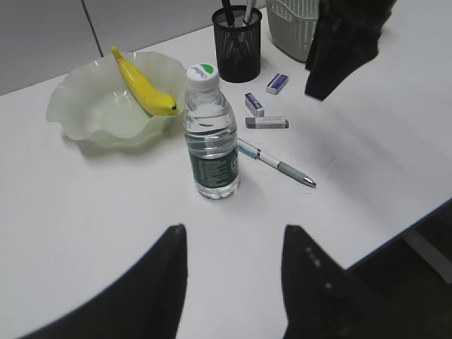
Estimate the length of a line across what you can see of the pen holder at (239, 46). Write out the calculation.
Physical size ≈ 7.4 cm
Edge pixels: (215, 41), (260, 42)
Size in the image = √((260 − 215)² + (42 − 41)²) = 45 px
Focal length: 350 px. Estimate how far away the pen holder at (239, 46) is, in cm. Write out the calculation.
Distance from the camera = focal length × physical size / size in the image = 350 × 7.4 / 45 = 57.6 cm
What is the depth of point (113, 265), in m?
0.386
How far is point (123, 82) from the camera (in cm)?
59.2
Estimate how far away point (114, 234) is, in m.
0.413
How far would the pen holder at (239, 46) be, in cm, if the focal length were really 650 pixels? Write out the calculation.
Distance from the camera = focal length × physical size / size in the image = 650 × 7.4 / 45 = 106.9 cm
